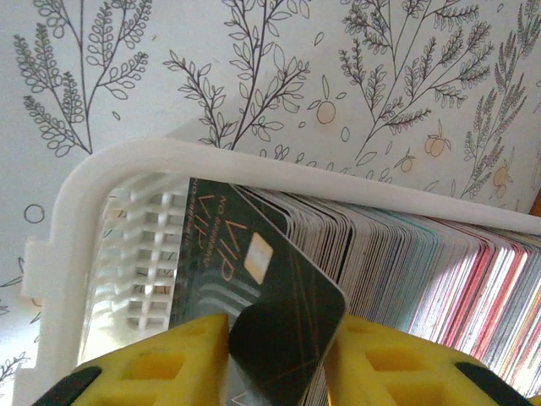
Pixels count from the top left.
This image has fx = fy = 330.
What is the distance between the camera and the surface at (x=35, y=348)?
11.9 cm
Quick one: depth of the surface at (x=438, y=133)?
16.3 cm
I want to know how far the surface at (x=38, y=224) is from the camera.
10.7 cm
What's the camera depth reading for the surface at (x=15, y=161)?
9.9 cm
